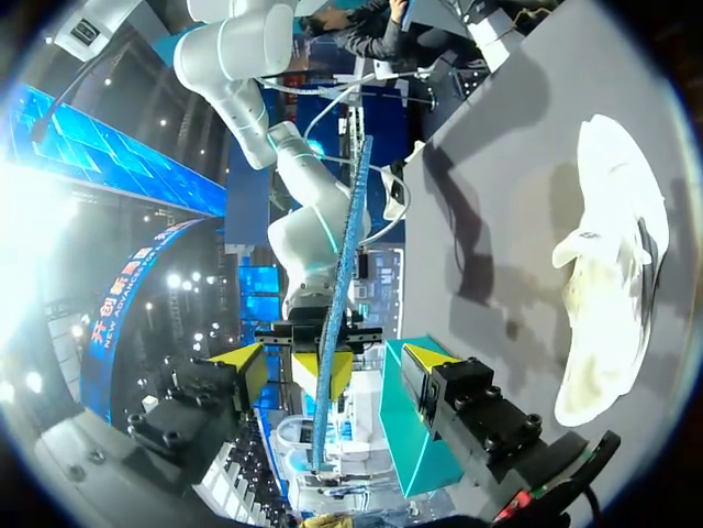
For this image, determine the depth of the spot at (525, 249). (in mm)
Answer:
283 millimeters
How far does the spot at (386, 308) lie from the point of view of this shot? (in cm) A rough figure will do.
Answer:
487 centimeters
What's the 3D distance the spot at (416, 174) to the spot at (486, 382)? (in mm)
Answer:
802 millimeters
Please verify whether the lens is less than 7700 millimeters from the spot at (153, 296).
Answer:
Yes
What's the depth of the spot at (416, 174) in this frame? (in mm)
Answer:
751 millimeters
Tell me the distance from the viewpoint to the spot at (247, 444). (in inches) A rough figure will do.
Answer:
213 inches
